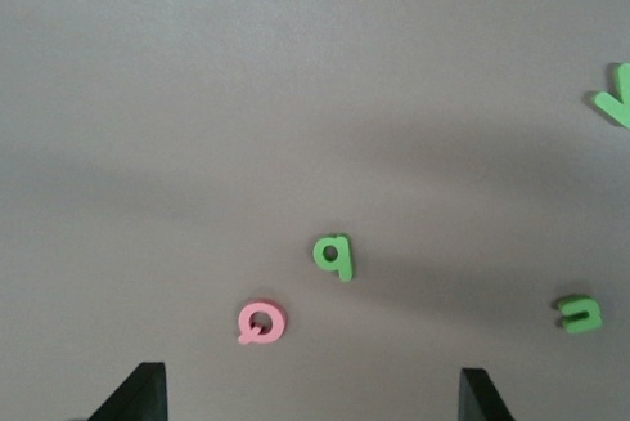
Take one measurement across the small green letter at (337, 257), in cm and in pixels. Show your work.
Actual size: about 2.6 cm
Opposite edges: (315, 261), (352, 256)
Size in the image = sqrt((352 - 315)^2 + (261 - 256)^2) = 37 px
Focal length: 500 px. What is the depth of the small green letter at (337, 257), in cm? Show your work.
Distance from the camera = focal length * actual size / size in the image = 500 * 2.6 / 37 = 35.1 cm
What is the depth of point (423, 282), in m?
0.347
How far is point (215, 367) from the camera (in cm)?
37.5
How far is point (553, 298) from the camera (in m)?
0.344
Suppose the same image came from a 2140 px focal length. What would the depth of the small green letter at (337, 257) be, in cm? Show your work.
Distance from the camera = focal length * actual size / size in the image = 2140 * 2.6 / 37 = 150.4 cm
